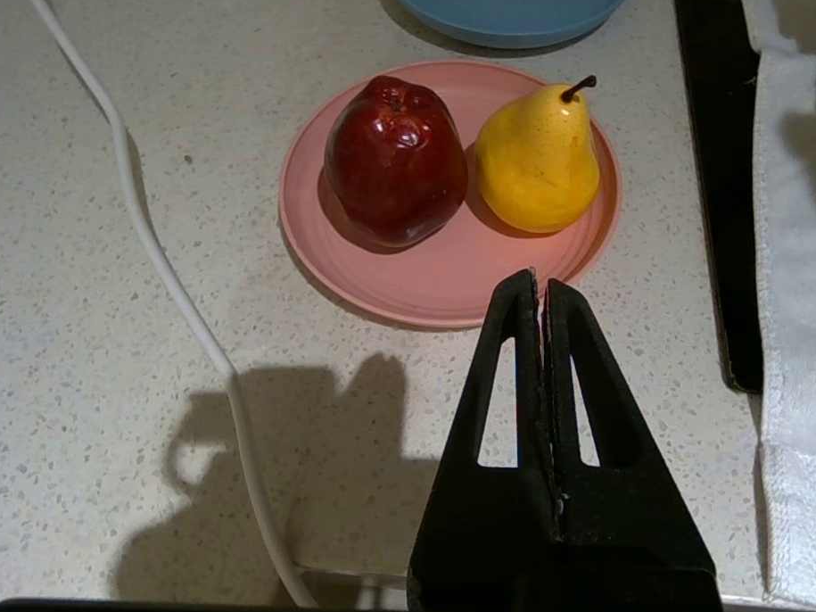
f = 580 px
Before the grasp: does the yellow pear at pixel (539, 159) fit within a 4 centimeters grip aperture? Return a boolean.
False
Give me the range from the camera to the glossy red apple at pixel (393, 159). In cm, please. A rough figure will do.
Roughly 27 centimeters from the viewpoint.
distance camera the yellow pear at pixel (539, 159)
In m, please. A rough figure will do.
0.29 meters.
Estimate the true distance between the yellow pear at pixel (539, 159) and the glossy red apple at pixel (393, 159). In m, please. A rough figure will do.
My estimate is 0.07 meters.
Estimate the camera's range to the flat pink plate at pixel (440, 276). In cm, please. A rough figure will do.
Close to 33 centimeters.
